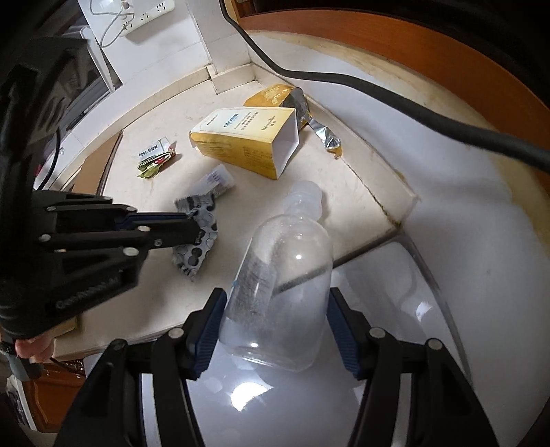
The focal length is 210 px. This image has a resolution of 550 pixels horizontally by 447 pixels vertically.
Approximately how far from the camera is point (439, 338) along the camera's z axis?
10.8 cm

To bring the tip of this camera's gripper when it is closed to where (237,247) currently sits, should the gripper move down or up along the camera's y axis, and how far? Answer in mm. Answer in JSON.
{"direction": "up", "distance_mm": 27}

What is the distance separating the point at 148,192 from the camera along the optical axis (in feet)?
0.78

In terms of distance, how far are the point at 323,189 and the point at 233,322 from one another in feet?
0.45

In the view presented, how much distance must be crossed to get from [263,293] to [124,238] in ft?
0.25

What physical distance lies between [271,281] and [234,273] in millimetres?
71

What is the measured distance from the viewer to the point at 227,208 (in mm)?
195

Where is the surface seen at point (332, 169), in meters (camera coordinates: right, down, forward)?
(0.055, -0.064, 0.192)

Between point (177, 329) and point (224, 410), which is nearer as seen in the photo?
point (177, 329)

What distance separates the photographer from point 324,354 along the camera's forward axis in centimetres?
12.6

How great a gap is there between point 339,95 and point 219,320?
187 millimetres

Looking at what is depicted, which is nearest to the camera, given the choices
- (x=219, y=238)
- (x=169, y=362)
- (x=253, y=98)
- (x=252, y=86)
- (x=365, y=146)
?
(x=169, y=362)

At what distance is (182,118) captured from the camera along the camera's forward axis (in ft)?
1.05

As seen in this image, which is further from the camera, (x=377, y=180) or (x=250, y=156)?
(x=250, y=156)

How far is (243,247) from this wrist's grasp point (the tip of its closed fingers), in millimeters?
59

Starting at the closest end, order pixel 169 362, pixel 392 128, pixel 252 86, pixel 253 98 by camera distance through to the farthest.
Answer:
pixel 169 362 < pixel 392 128 < pixel 253 98 < pixel 252 86

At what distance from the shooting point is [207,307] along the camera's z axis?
3.69 inches

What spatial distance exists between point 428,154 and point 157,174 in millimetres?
302

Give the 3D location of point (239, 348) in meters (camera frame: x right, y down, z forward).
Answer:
(-0.016, 0.051, 0.085)

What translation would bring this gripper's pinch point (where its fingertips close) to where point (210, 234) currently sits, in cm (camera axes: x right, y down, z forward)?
(-5.2, -3.8, 3.0)

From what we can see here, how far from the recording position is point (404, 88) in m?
0.08

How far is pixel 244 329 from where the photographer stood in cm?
8.9

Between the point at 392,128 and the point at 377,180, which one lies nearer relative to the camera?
the point at 392,128

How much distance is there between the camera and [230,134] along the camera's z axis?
0.19 metres

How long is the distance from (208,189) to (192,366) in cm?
14.8

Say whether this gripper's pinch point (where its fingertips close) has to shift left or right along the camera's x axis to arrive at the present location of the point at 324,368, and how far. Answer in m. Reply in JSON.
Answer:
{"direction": "right", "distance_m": 0.033}

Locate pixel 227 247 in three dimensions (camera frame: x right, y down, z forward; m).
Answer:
(-0.041, 0.009, 0.177)
